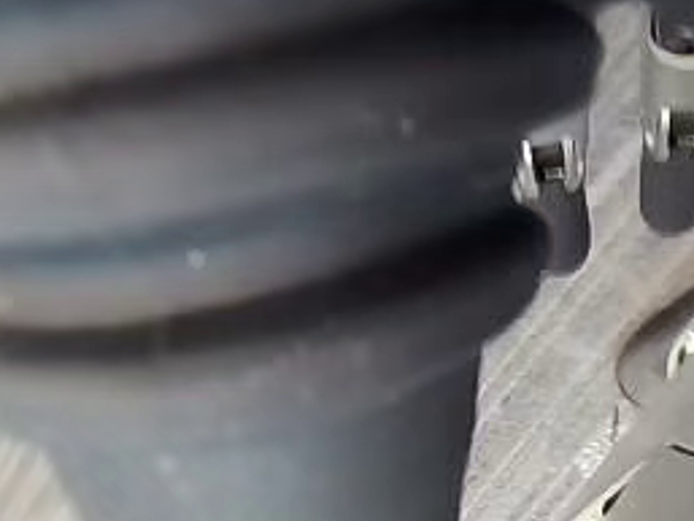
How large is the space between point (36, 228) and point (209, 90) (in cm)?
1.1

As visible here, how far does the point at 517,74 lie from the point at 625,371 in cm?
54.0

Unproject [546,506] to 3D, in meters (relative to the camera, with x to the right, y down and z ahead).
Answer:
(0.146, 0.178, 0.565)

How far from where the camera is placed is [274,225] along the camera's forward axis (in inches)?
1.78

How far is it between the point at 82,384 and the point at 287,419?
1.1 cm

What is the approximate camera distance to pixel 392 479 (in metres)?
0.051

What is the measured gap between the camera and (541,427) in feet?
1.878

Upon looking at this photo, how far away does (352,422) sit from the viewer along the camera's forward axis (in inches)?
1.88

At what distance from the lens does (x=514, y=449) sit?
57.8 centimetres

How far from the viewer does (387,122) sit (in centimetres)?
4.7

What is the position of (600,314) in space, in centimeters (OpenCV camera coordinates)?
(18.0, 3.7, 56.4)

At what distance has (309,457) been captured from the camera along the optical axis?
4.7cm

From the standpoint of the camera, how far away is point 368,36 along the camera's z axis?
0.047m

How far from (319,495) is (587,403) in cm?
55.2

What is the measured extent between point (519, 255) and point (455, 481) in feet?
0.056

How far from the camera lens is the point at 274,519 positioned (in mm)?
48

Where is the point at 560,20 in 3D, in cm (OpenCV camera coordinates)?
(1.4, -1.6, 5.7)
